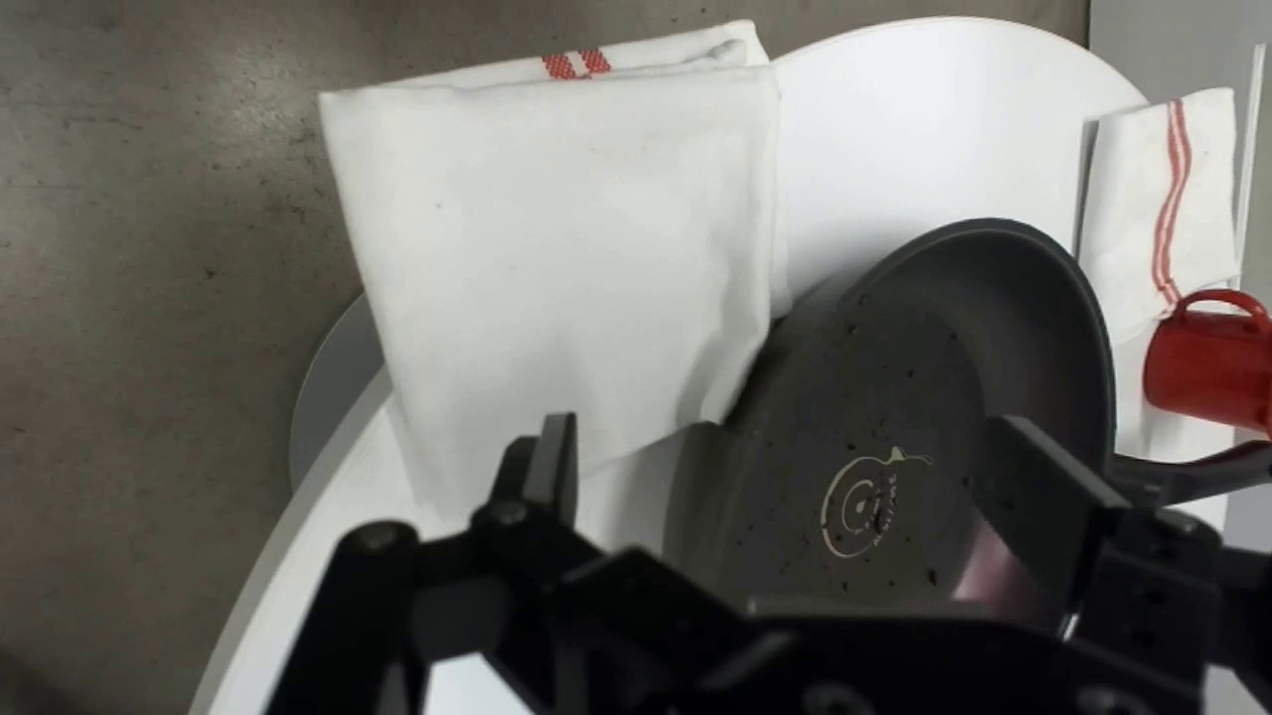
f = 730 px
the red mug at (1207, 363) to the pan at (960, 339) straight line ... 265mm
the white towel at (558, 202) real width ... 149mm
more distant of the pan at (960, 339) / the white towel at (558, 202) ... The pan
